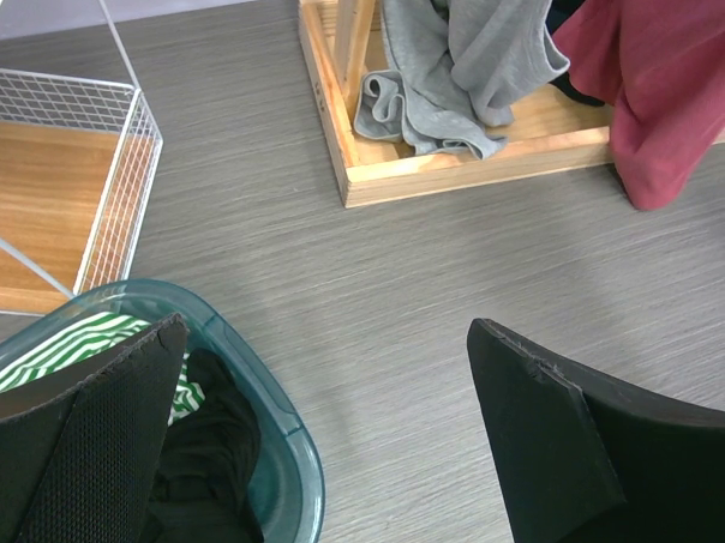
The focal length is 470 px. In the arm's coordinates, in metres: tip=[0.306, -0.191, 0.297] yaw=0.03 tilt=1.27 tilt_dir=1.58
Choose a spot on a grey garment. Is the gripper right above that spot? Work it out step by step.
Grey garment: at (469, 47)
Where the gripper would land: (309, 416)
Gap right in the image ~ 0.120 m
Gap up in the image ~ 0.277 m
Image right, in the arm's axes = (cos(yaw), sin(yaw)) = (cos(0.03), sin(0.03)) = (1.000, 0.030)
Image up, in the arm's axes = (-sin(yaw), cos(yaw)) = (-0.030, 1.000)
Move = gap right * image right + gap up * image up = 0.120 * (1.000, 0.030) + 0.277 * (-0.030, 1.000) = (0.112, 0.281) m
Goal = tip + move = (0.306, -0.191) + (0.112, 0.281) = (0.418, 0.090) m
Length of the move = sqrt(0.112**2 + 0.281**2) = 0.302 m
Lined up (within 0.02 m)? 0.302 >= 0.02, so no
